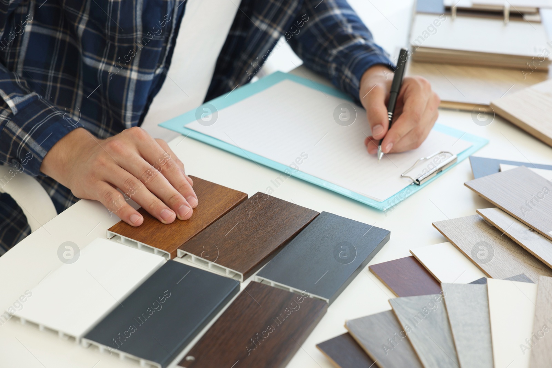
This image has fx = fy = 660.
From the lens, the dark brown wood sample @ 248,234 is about fifty-five centimetres away.
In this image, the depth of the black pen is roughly seventy-one centimetres.
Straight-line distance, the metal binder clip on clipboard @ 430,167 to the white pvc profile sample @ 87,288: thirty-five centimetres.
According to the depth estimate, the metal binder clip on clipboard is sixty-six centimetres from the camera.
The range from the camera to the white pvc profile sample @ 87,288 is forty-nine centimetres.
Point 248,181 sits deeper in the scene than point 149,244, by nine centimetres.
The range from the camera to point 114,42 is seventy-one centimetres.
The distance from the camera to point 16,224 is sixty-nine centimetres.
